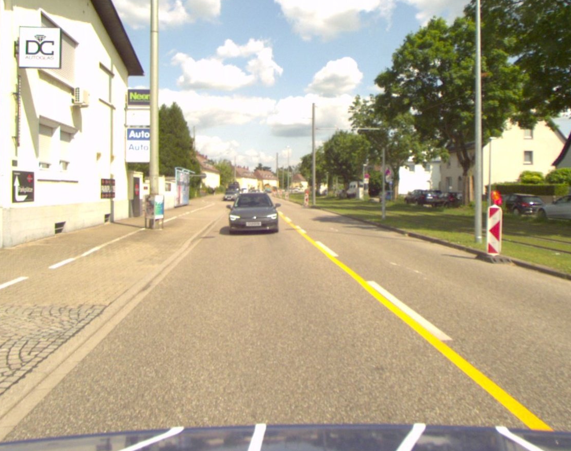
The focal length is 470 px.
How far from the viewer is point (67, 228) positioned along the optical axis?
1463cm

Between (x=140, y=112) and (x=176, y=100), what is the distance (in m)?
45.6

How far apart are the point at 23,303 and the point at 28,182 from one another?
6.30 meters

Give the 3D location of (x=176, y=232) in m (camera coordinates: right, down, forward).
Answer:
(-4.02, 0.24, 16.92)

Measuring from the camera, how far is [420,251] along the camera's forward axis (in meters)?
12.8

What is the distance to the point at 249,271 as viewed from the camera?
9.70 metres

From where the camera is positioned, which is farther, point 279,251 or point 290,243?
point 290,243

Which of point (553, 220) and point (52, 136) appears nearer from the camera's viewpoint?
point (52, 136)

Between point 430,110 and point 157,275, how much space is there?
3043 centimetres

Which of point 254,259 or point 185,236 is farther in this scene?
point 185,236

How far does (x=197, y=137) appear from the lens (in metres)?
65.5

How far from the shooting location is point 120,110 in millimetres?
20261

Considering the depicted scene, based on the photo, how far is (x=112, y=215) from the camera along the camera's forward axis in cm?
1929

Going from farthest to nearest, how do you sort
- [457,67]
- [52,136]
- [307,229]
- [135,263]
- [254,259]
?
[457,67] → [307,229] → [52,136] → [254,259] → [135,263]

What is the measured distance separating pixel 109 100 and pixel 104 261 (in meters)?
10.5

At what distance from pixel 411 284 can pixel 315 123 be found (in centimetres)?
3929

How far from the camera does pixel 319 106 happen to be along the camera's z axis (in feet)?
150

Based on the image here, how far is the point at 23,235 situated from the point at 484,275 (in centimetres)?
1079

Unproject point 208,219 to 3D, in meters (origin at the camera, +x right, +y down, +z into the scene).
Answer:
(-4.19, -0.37, 24.79)

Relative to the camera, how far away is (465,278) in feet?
29.2

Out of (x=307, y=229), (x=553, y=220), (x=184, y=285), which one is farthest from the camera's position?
(x=553, y=220)

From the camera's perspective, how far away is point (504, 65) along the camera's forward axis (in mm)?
30519

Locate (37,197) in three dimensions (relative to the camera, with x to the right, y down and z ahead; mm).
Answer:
(-6876, -791, 12562)
